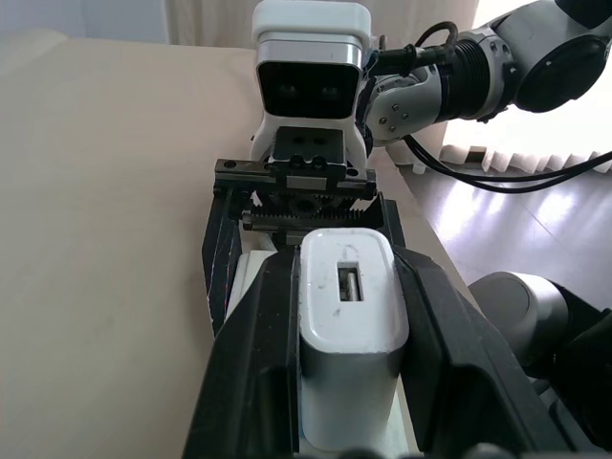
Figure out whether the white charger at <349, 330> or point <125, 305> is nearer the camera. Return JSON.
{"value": "white charger at <349, 330>"}
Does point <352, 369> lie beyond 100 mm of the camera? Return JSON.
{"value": false}
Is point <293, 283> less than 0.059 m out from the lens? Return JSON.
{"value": false}
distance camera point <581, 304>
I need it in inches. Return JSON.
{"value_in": 13.4}
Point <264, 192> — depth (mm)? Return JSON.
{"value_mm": 174}
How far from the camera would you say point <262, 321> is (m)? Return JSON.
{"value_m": 0.067}
